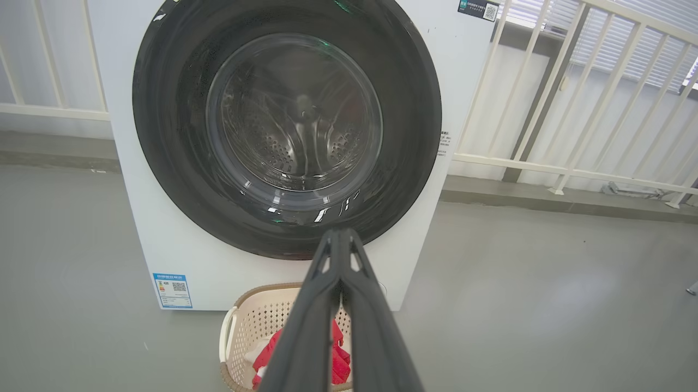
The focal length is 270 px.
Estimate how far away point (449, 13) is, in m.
0.396
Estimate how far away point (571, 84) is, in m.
1.356
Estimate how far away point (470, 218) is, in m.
1.265
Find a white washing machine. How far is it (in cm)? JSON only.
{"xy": [289, 102], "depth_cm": 46.0}
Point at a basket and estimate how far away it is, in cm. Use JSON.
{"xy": [255, 317], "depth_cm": 54.8}
